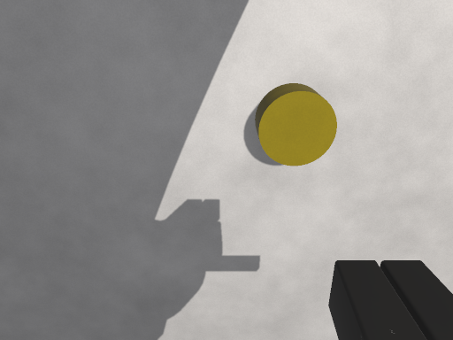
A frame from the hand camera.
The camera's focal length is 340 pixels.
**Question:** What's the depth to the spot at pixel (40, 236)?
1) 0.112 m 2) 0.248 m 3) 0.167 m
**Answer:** 2) 0.248 m

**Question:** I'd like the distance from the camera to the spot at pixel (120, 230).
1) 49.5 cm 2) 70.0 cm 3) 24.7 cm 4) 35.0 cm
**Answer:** 3) 24.7 cm

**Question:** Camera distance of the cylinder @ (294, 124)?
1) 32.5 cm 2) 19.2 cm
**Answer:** 2) 19.2 cm

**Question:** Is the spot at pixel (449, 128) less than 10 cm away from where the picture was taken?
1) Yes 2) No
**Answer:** 2) No

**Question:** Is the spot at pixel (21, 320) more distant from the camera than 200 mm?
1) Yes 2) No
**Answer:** 1) Yes

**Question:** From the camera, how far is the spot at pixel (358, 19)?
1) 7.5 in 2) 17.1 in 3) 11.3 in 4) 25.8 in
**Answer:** 1) 7.5 in

